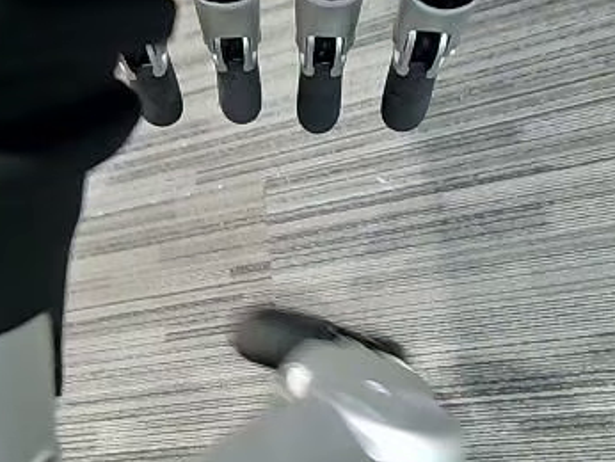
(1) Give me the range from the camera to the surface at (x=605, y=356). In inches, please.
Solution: About 21.8 inches.
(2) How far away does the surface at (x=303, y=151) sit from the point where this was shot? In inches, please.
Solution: About 27.6 inches.
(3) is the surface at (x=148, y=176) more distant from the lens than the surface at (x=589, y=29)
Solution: Yes.
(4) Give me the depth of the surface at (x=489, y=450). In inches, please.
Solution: About 22.0 inches.
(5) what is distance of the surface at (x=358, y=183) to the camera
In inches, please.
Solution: About 26.3 inches.
